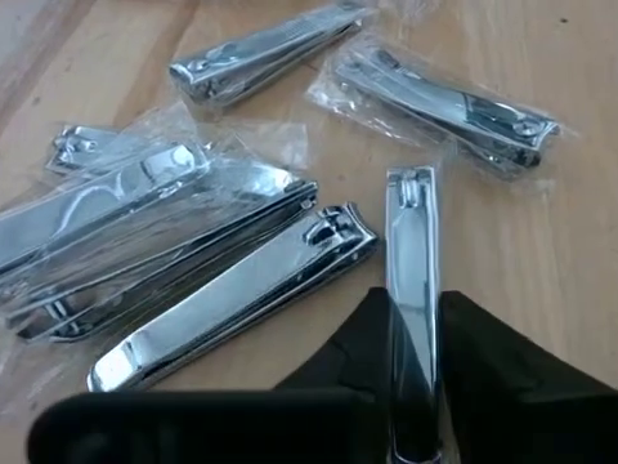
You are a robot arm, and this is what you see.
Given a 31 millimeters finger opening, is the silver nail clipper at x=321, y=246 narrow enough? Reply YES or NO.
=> YES
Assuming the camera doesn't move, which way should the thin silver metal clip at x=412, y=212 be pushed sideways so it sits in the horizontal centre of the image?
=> left
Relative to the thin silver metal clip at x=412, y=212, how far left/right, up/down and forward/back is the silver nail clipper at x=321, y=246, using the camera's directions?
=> 22 millimeters to the left; 8 millimeters down; 1 millimeter back
